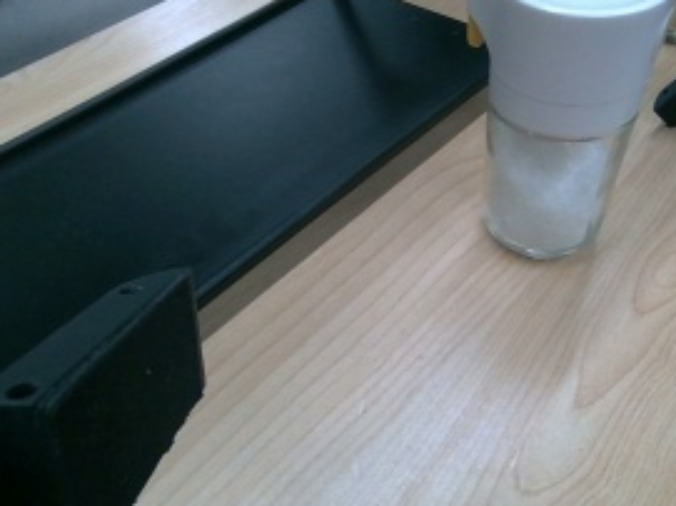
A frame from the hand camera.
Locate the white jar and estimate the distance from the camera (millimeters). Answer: (564, 105), 203 mm
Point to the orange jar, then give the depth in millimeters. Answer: I don't see the orange jar anywhere in the frame.
